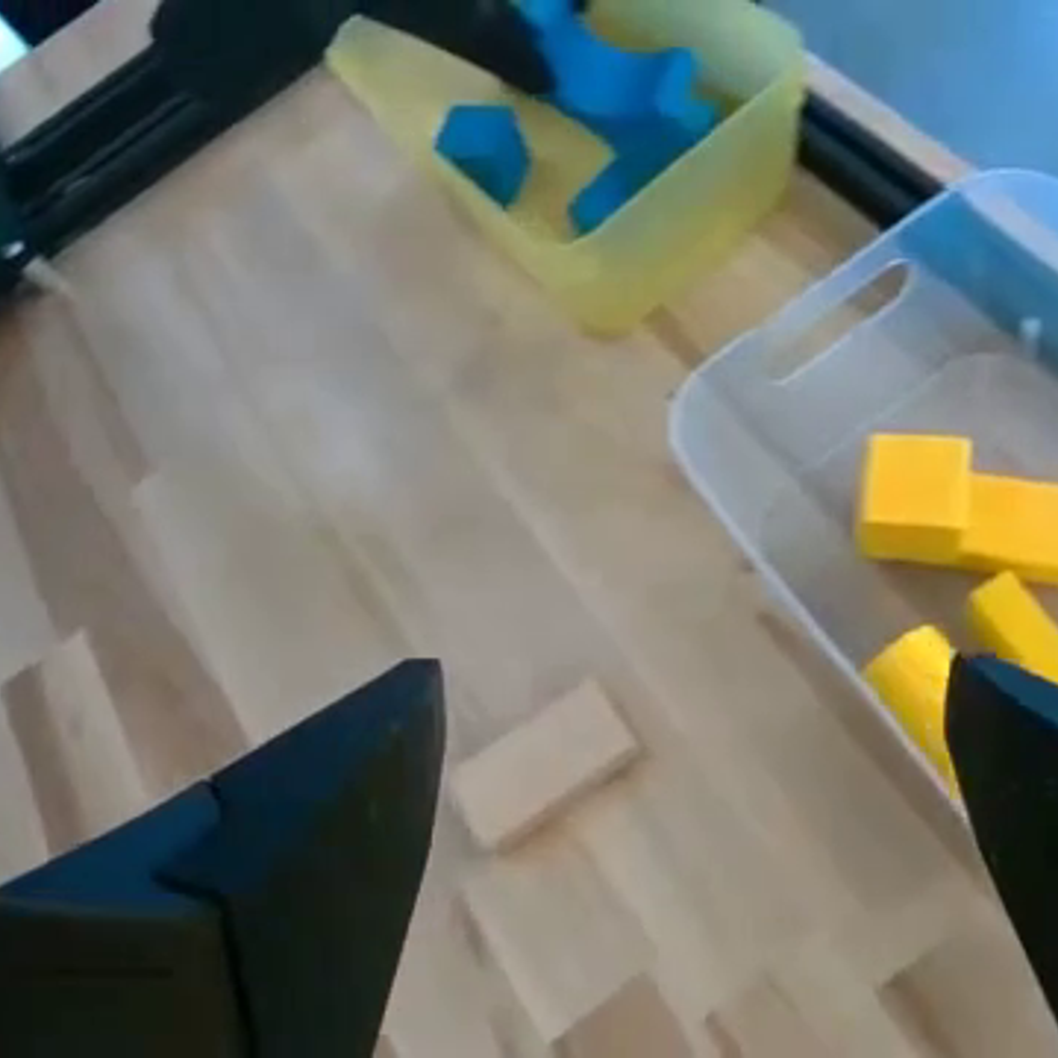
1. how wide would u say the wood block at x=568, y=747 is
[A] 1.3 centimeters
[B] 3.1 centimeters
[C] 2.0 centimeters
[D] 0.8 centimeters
B
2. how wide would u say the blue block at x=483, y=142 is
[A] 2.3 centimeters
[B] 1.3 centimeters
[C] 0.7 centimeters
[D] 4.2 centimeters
D
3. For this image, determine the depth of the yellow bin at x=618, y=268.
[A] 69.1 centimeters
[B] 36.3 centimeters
B
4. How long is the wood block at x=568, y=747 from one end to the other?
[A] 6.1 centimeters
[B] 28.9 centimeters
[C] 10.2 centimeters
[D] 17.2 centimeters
A
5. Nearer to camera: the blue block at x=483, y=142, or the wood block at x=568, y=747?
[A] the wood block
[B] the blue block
A
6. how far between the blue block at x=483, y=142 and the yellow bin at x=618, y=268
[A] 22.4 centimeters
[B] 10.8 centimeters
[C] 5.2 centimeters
B
